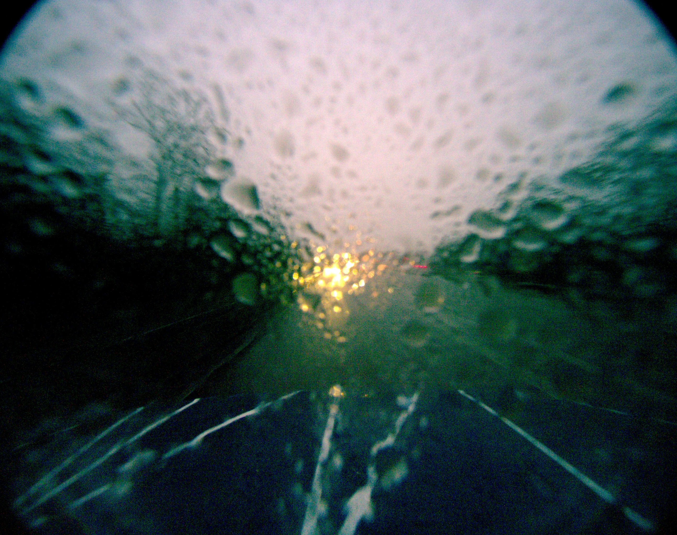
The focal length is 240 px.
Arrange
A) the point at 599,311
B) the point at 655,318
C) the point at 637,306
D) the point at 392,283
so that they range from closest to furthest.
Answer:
the point at 655,318
the point at 637,306
the point at 599,311
the point at 392,283

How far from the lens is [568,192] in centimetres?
4358

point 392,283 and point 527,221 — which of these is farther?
point 527,221

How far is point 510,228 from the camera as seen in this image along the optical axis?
46228 millimetres

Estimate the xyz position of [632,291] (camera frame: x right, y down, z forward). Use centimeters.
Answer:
(516, 37, 419)

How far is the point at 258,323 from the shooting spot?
7.16 metres

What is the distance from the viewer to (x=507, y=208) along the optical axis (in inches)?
1888

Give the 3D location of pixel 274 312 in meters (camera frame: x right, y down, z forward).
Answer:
(-2.51, 1.61, 9.13)

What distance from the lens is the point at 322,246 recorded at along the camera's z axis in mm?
3341

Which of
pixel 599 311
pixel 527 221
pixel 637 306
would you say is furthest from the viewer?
pixel 527 221

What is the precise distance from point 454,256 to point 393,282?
6330 cm

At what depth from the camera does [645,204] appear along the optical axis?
2631 centimetres

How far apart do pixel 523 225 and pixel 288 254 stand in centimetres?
4814

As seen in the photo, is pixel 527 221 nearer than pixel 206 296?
No

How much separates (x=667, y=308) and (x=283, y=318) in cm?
820

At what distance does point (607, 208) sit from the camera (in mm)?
33911

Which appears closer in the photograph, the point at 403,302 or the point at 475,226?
the point at 403,302

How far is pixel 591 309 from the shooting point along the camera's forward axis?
4.69 m

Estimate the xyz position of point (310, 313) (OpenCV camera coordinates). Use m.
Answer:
(-1.07, 1.59, 8.82)

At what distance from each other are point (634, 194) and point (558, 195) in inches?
742

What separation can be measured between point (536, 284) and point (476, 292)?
441 centimetres

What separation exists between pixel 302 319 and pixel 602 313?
23.2 feet

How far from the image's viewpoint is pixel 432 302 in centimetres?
1015
